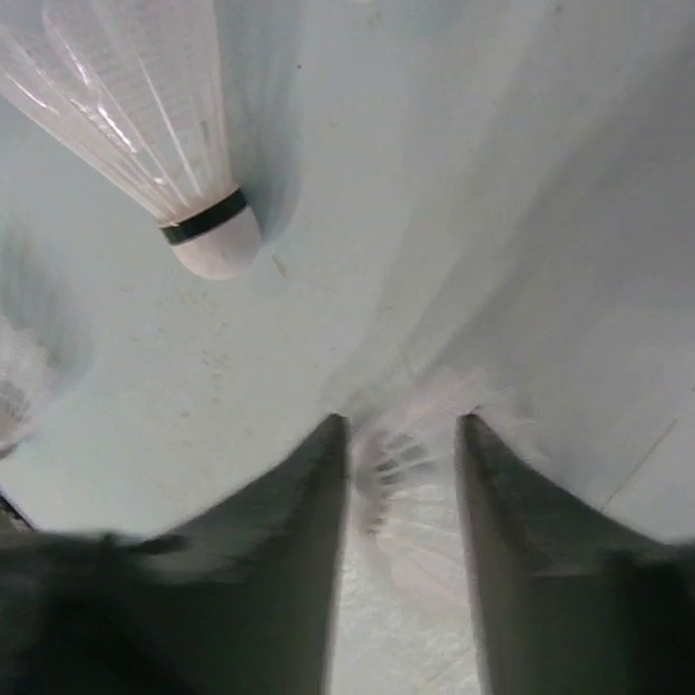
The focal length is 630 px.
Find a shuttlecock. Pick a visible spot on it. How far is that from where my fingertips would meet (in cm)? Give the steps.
Where the fingertips would meet: at (400, 423), depth ≈ 14.9 cm
Shuttlecock: at (110, 76), depth ≈ 15.6 cm
Ahead = object depth − fingertip depth = 15.6 − 14.9 = 0.7 cm
Right of the fingertips ≈ -7.3 cm
Down from the fingertips ≈ -8.6 cm
Straight-line distance = √(ahead² + right² + down²) = √(0.7² + (-7.3)² + (-8.6)²) = 11.3 cm
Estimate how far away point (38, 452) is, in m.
0.310
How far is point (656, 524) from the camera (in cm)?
16.5
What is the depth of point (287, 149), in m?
0.180
